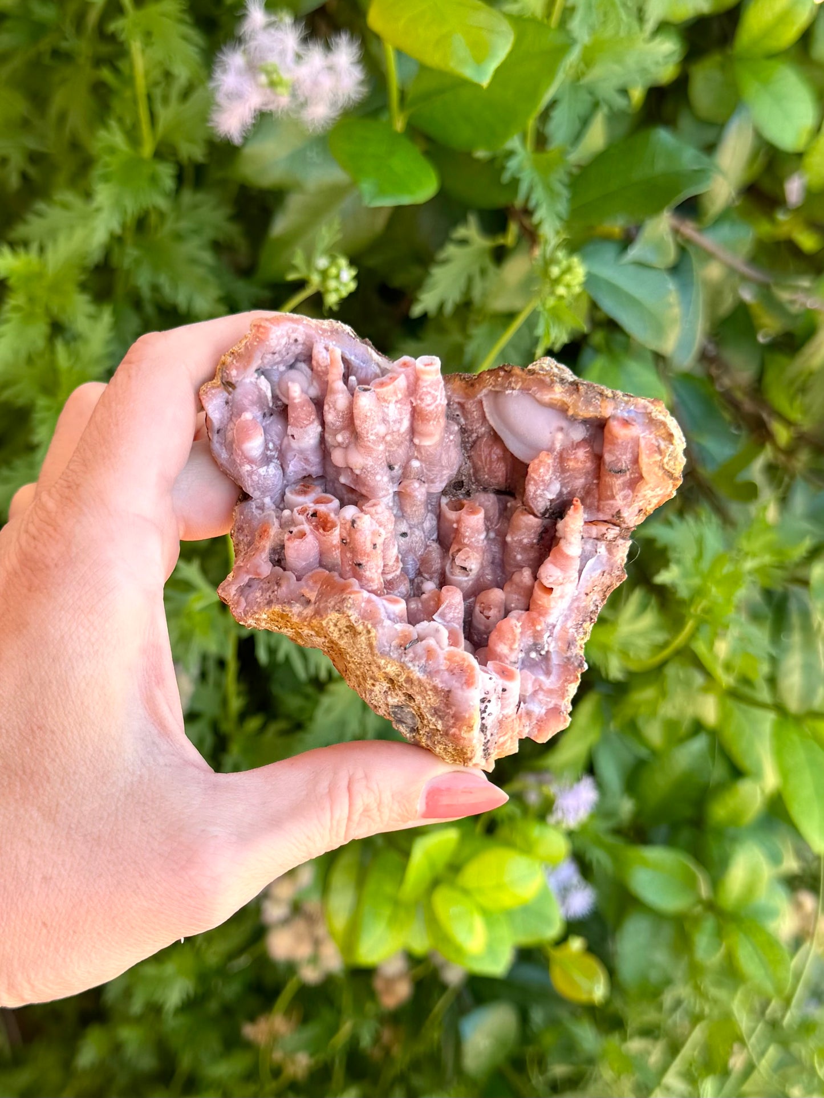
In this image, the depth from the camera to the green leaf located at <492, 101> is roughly 32 cm.
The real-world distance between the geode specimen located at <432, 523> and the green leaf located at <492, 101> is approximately 12 cm.
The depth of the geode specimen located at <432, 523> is 29 cm.
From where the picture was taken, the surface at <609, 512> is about 27 cm away.
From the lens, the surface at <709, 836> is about 43 cm away.
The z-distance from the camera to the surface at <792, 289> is 40 cm.
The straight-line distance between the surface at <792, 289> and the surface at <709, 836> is 19 cm.
